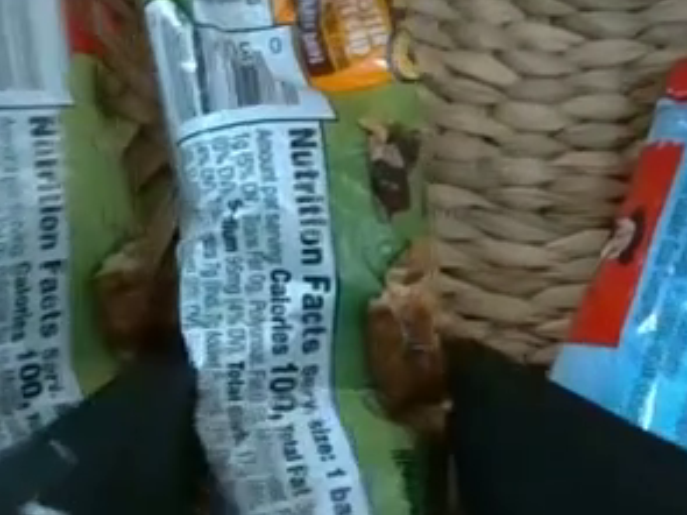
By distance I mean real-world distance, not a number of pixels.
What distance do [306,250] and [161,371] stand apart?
2.3cm

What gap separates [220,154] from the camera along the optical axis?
9.5 centimetres

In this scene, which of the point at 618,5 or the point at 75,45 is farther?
the point at 618,5

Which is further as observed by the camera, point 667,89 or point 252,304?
point 667,89

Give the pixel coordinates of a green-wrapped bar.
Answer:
(282, 278)

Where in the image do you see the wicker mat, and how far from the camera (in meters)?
(597, 22), 0.121 meters

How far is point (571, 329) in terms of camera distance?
112 mm

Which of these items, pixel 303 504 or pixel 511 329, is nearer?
pixel 303 504

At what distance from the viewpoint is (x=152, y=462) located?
0.245 ft

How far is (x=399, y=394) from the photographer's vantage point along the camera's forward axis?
99mm

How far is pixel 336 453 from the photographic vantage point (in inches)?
3.69

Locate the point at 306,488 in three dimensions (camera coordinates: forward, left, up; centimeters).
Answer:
(9.3, 0.5, -2.8)

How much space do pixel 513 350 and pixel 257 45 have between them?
0.060 metres

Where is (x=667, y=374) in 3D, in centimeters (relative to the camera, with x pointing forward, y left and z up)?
(10.0, -4.0, -1.4)

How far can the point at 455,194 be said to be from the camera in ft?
0.390

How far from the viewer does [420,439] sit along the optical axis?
3.89 inches

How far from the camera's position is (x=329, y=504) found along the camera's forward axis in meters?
0.093

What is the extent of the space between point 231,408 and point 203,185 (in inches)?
1.11
